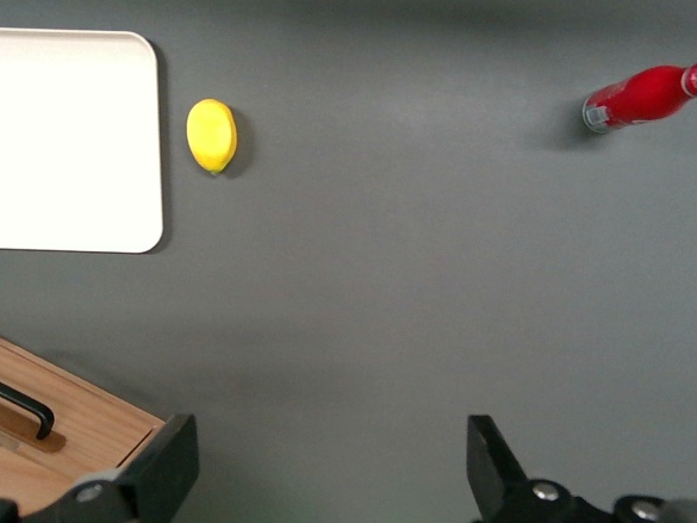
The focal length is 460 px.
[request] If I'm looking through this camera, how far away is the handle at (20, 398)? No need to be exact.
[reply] 20 inches
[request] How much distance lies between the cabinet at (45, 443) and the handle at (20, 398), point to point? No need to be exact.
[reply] 2 inches
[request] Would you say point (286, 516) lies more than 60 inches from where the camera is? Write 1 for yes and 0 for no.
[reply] 0
